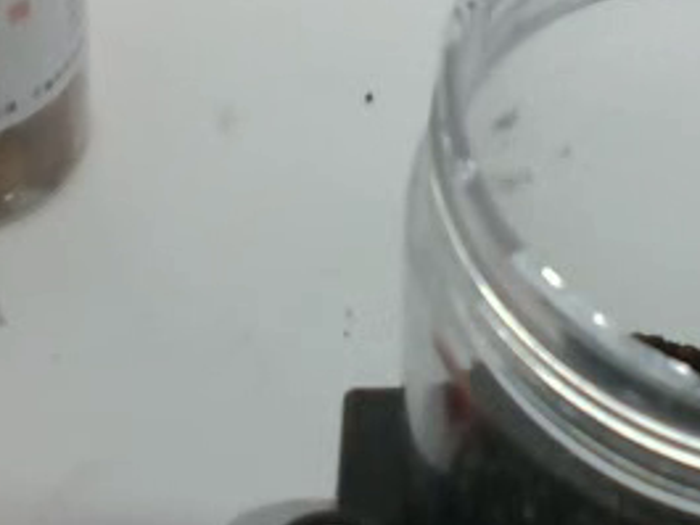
depth at the point at [294, 251]: 13 inches.
the point at [67, 46] range from camera: 12 inches.
the point at [183, 212] depth estimate: 14 inches.
true distance the point at [112, 436] to the point at [294, 251]: 2 inches.
the point at [112, 484] depth estimate: 12 inches.
